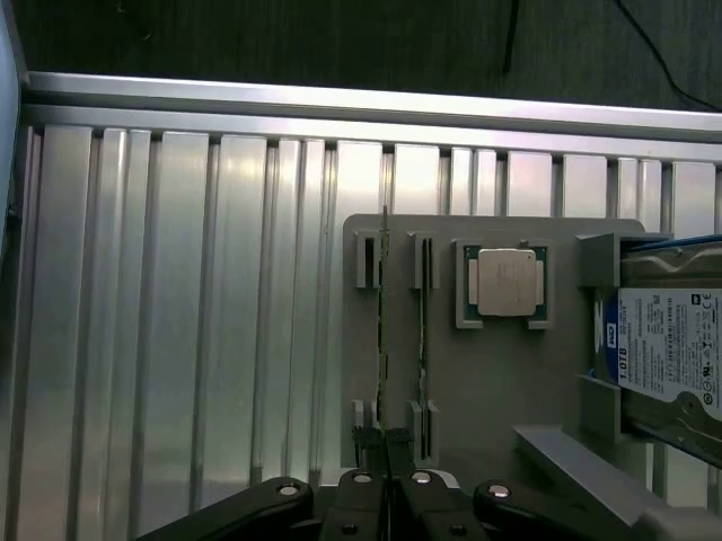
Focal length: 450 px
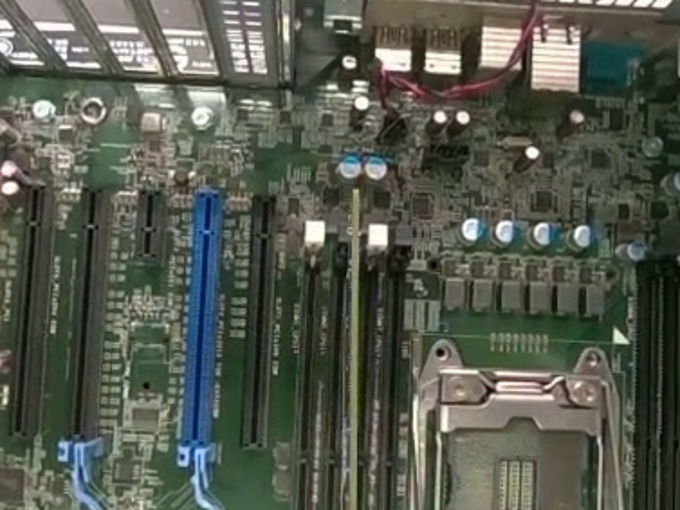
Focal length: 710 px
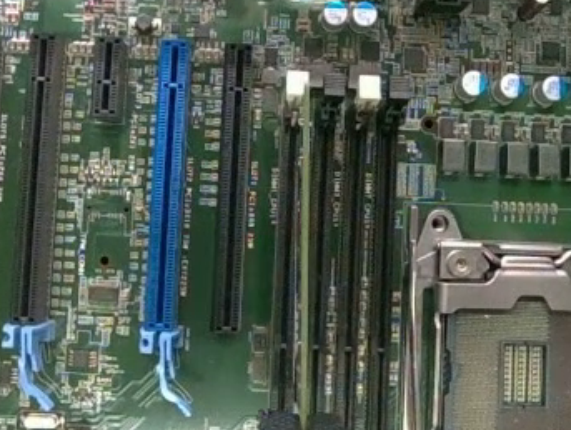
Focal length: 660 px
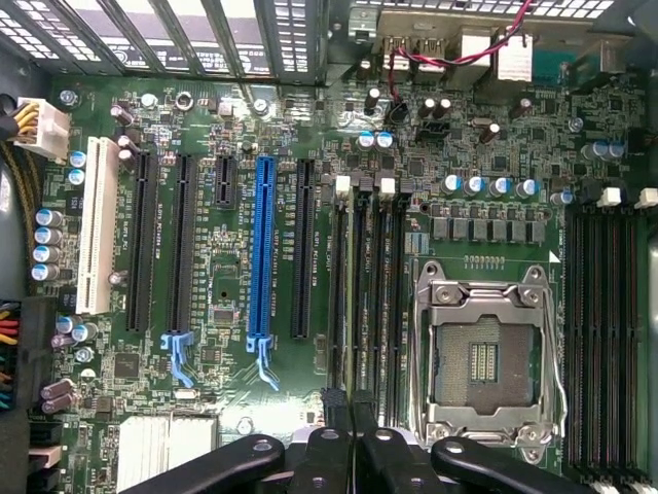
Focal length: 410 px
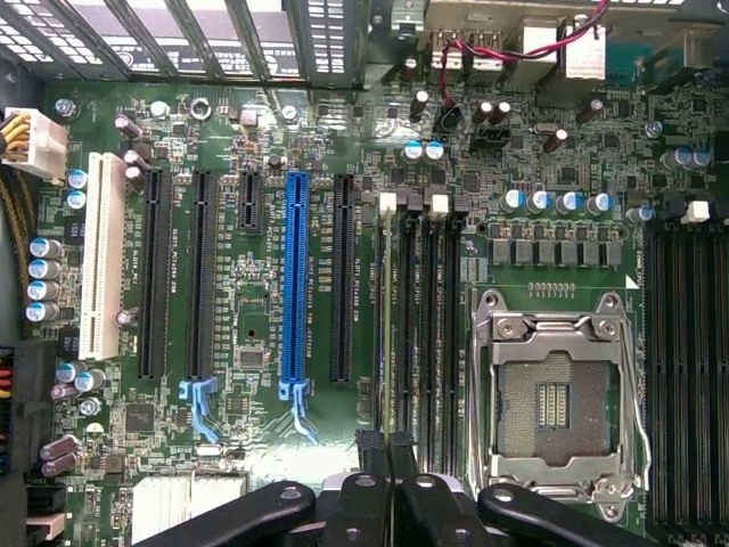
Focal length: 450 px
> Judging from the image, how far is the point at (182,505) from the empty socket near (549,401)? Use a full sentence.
In the real scene, the point at (182,505) and the empty socket near (549,401) are separated by 16.7 centimeters, point to point.
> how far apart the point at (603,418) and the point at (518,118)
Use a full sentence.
Measured point to point, the point at (603,418) and the point at (518,118) are 14.4 centimeters apart.
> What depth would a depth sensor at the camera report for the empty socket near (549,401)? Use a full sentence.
The range from the camera to the empty socket near (549,401) is 20.3 centimeters.
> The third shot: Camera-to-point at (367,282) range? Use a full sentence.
From where the picture was taken, the point at (367,282) is about 21.0 centimeters away.
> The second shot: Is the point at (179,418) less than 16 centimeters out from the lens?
No
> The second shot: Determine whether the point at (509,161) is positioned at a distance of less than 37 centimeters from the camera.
Yes
